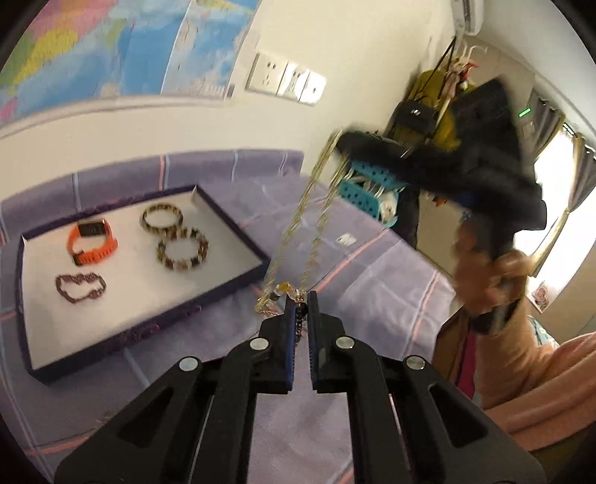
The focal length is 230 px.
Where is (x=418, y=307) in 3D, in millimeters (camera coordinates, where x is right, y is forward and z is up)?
(200, 336, -112)

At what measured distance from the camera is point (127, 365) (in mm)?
133

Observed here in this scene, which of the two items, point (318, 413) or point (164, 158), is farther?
point (164, 158)

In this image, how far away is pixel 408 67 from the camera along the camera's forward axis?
0.79 metres

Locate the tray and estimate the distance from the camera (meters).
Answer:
(214, 241), 0.290 meters

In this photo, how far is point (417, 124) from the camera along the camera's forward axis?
0.94 m

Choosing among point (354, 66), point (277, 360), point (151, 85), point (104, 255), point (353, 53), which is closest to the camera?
point (277, 360)

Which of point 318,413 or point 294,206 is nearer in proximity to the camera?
point 318,413

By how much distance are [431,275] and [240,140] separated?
514 mm

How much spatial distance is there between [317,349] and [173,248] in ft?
0.79

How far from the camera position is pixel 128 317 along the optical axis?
0.545 feet

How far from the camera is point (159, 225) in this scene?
270 mm

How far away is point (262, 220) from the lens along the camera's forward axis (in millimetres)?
366

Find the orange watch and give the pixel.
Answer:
(93, 242)

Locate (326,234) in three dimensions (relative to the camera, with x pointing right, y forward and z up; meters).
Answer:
(0.048, 0.404, 0.011)

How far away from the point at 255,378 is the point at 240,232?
23.7 cm

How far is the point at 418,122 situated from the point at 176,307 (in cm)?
123.2

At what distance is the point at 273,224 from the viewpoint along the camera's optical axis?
0.37 metres

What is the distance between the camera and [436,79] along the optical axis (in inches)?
31.88
